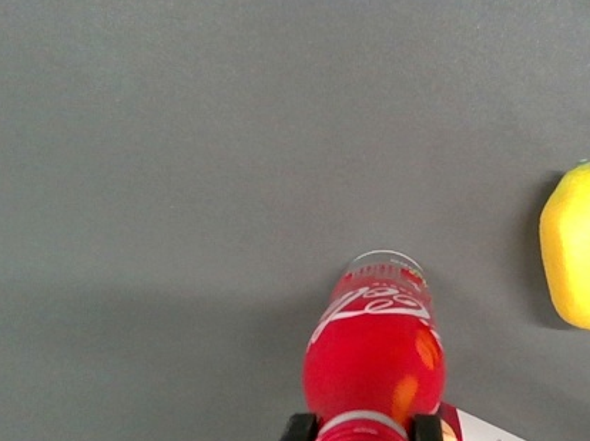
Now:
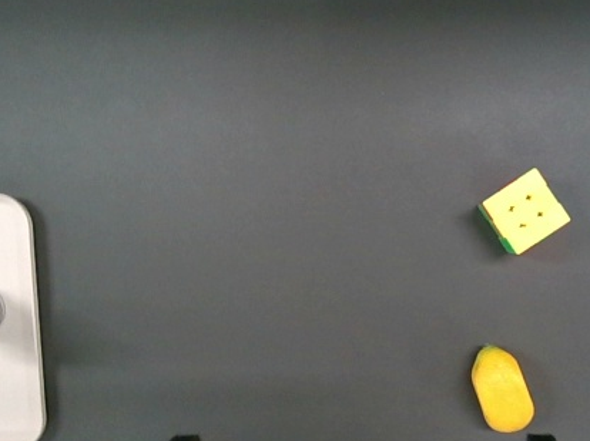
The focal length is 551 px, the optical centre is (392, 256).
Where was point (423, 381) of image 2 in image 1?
[445, 224]
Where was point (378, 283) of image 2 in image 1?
[388, 20]
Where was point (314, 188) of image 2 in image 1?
out of view
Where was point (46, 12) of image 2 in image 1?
out of view
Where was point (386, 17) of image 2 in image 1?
out of view
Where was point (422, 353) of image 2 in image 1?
[451, 170]
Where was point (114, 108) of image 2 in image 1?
out of view
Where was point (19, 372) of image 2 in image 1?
out of view
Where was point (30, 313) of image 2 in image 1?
out of view
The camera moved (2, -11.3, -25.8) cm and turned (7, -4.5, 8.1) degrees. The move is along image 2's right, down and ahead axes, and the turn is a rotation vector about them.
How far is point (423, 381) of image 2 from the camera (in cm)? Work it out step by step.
In image 1: (445, 224)
Lens distortion: small
With the camera's turn undone = (445, 224) rotated by (-7, 4.5, -8.1) degrees = (489, 281)
Disparity in y = 281 - 381 = -100 px
Pixels from centre = 281 - 256 = 25 px
Depth = (focal length * move down - pixels from centre * move ahead) / disparity = (551 * (-11.3) - 25 * (-25.8)) / (-100) = (-6226.3 - (-645)) / (-100) = -5581.3 / (-100) = 55.8 cm
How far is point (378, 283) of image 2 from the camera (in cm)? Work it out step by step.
In image 1: (388, 20)
Lens distortion: small
With the camera's turn undone = (388, 20) rotated by (-7, 4.5, -8.1) degrees = (403, 96)
Disparity in y = 96 - 283 = -187 px
Pixels from centre = 96 - 256 = -160 px
Depth = (focal length * move down - pixels from centre * move ahead) / disparity = (551 * (-11.3) - (-160) * (-25.8)) / (-187) = (-6226.3 - 4128) / (-187) = -10354.3 / (-187) = 55.4 cm
